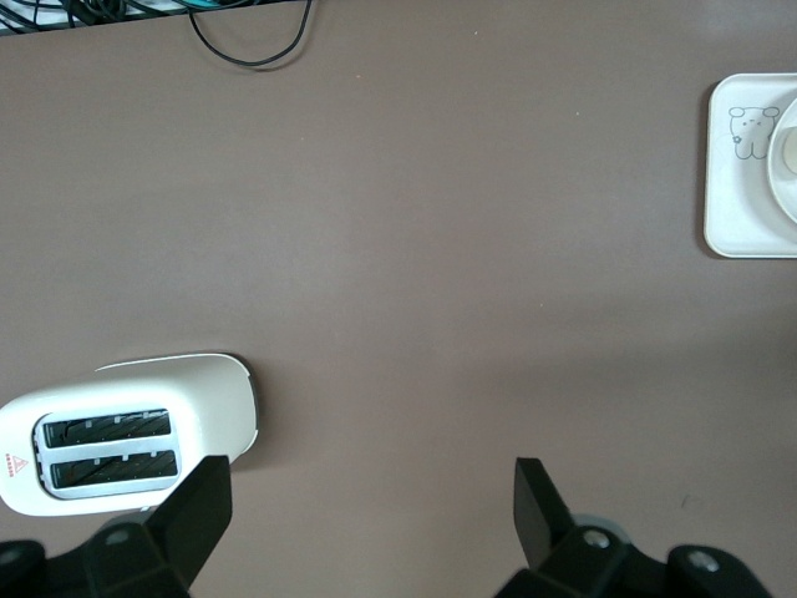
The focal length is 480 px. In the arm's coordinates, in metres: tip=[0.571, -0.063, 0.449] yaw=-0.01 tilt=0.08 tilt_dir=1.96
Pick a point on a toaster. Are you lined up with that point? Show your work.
Toaster: pixel (126, 431)
Spot straight below the gripper: (407, 350)
Error right in the image ≈ -0.293 m
Error up in the image ≈ -0.068 m
Image right, in the arm's axes = (cos(yaw), sin(yaw)) = (cos(-0.01), sin(-0.01)) = (1.000, -0.010)
Image up, in the arm's axes = (-sin(yaw), cos(yaw)) = (0.010, 1.000)
Move = error right × image right + error up × image up = -0.293 × (1.000, -0.010) + (-0.068) × (0.010, 1.000) = (-0.294, -0.065) m
Target = tip + move = (0.571, -0.063) + (-0.294, -0.065) = (0.277, -0.128) m
Length of the move = √((-0.294)² + (-0.065)²) = 0.301 m
Lined up (within 0.02 m)? 0.301 ≥ 0.02, so no
